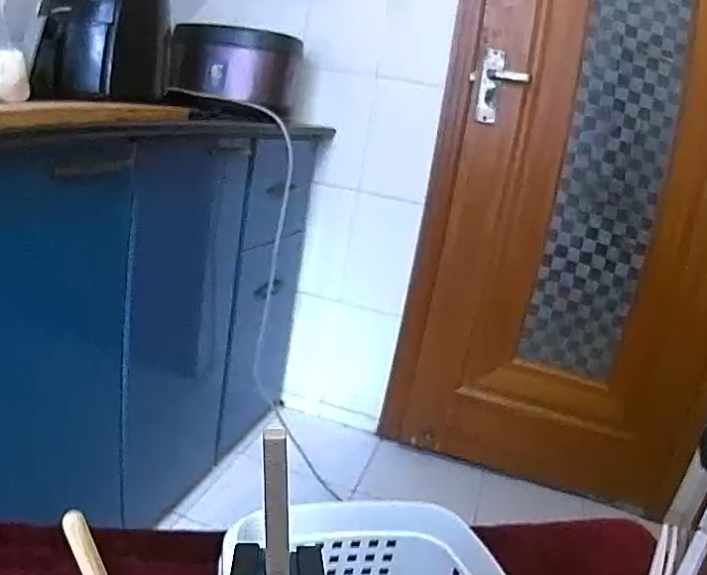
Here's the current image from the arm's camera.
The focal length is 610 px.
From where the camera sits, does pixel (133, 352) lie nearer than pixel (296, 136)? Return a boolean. True
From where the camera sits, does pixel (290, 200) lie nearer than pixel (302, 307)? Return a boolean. True
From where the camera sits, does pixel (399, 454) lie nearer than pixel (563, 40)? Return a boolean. False
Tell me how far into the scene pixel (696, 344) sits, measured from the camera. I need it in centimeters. Approx. 138 cm.
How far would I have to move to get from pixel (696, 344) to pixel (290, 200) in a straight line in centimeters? Approx. 106 cm.
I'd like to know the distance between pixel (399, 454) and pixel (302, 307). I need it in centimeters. Approx. 47 cm.
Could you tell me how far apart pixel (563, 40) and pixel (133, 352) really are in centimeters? Approx. 115 cm.
